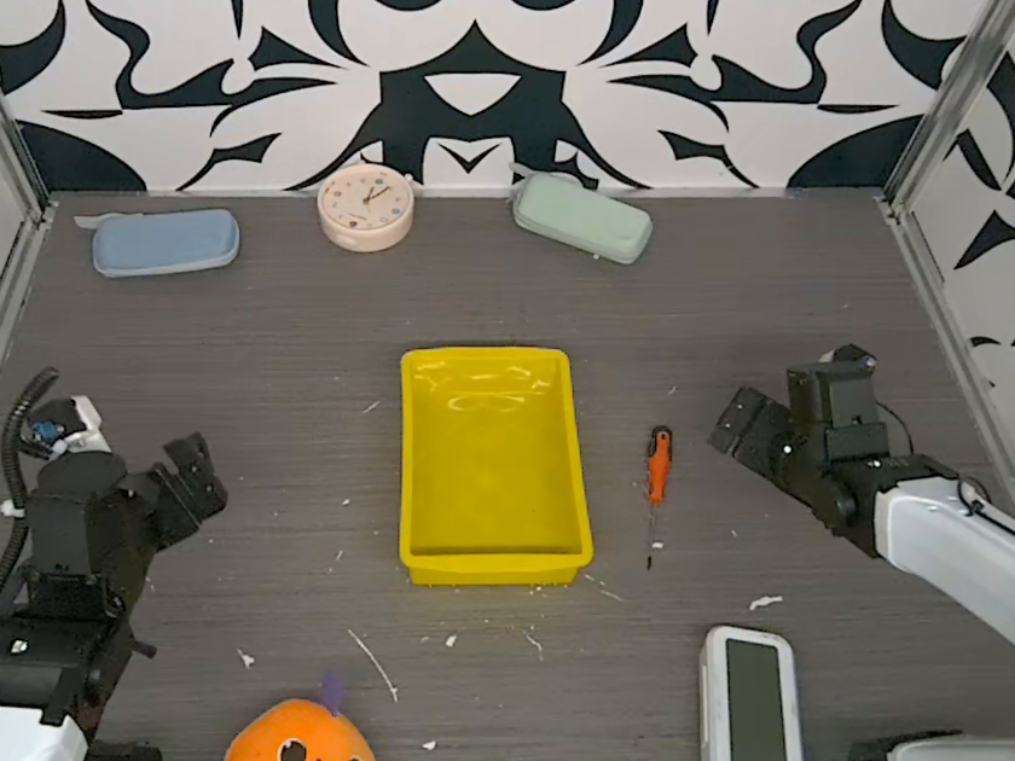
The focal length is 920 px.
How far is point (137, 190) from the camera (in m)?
1.277
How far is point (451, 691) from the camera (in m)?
0.837
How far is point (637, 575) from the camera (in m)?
0.909
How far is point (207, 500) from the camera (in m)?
0.740
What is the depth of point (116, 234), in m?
1.156
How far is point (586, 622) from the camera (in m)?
0.878
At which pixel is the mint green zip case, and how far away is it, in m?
(596, 221), 1.183 m
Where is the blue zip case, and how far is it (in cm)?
(164, 239), 115.1 cm
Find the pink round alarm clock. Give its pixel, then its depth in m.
(364, 208), 1.189 m
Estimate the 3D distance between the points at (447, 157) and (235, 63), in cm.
30.2
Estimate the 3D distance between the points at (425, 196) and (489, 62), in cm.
22.4
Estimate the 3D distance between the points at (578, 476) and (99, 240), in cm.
66.4
